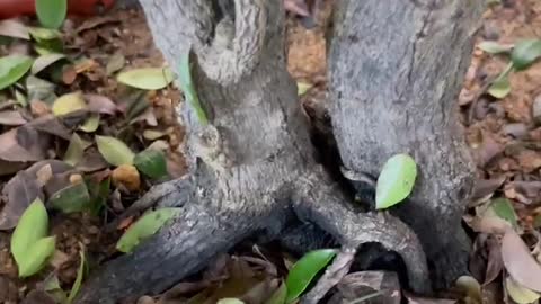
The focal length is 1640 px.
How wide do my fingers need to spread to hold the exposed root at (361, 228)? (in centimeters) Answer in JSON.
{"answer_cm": 2.3}

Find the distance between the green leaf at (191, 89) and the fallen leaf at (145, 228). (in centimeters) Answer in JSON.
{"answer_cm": 17.3}

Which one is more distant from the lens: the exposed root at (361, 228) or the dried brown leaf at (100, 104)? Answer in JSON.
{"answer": "dried brown leaf"}

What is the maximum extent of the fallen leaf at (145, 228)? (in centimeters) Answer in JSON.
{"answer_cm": 4.8}

